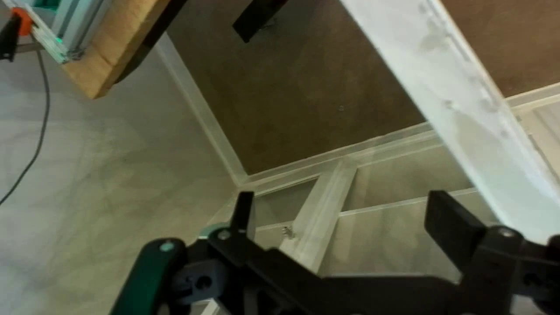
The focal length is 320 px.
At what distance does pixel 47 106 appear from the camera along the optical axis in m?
0.894

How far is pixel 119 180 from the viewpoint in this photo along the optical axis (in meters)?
1.005

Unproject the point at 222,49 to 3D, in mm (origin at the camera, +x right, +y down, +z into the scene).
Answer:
(-228, -424, 1237)

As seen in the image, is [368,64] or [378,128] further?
[378,128]

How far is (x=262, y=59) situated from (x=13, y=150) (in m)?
0.796

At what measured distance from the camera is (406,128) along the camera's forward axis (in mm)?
1116

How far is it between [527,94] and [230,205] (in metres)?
1.076

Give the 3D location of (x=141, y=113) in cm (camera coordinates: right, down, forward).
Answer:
(-49.8, -16.3, 113.7)

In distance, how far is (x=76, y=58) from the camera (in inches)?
20.27

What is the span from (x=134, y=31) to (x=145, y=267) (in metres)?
0.459

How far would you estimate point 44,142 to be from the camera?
86.3 centimetres

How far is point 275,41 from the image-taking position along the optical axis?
114.5cm

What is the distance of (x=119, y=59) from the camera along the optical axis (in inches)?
19.74

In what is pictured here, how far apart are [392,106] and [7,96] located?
1120mm

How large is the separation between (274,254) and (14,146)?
0.983 m

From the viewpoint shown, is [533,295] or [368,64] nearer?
[533,295]

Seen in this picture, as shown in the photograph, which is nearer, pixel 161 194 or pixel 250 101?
pixel 161 194

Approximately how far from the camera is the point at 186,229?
3.805ft

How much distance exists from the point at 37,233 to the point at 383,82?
108.1 centimetres

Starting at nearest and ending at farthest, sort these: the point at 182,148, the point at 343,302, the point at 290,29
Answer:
the point at 343,302, the point at 290,29, the point at 182,148

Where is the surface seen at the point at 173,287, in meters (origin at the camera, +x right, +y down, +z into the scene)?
(-0.034, 0.039, 0.099)

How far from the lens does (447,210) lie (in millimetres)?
140

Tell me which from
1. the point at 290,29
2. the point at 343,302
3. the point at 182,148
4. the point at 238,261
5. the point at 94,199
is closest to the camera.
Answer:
the point at 343,302
